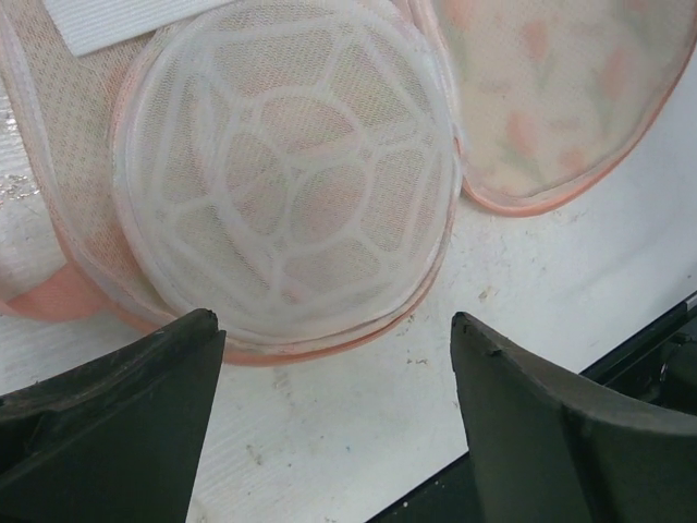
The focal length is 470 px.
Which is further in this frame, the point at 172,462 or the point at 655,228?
the point at 655,228

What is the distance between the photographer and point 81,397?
0.078 m

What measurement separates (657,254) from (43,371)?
0.421 metres

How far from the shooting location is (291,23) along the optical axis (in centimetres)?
20.8

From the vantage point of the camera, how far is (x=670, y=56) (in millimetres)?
348

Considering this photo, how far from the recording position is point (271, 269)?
220 millimetres

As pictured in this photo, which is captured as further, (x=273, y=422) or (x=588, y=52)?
(x=588, y=52)

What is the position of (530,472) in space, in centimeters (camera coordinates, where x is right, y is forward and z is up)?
(3.2, 8.1, -3.7)

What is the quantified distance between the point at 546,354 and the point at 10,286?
0.310m

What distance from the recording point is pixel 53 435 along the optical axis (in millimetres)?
67

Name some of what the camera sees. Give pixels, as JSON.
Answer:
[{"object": "round white ribbed mesh dome", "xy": [288, 180]}]

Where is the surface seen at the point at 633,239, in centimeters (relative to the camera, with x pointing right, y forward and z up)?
(21.8, 35.8, 1.7)

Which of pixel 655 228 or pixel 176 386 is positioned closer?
pixel 176 386

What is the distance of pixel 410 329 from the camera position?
0.265 m

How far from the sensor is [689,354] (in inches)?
14.80

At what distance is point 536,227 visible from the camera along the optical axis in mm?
303

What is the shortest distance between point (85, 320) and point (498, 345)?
0.520 feet

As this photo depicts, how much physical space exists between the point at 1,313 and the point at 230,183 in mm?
99
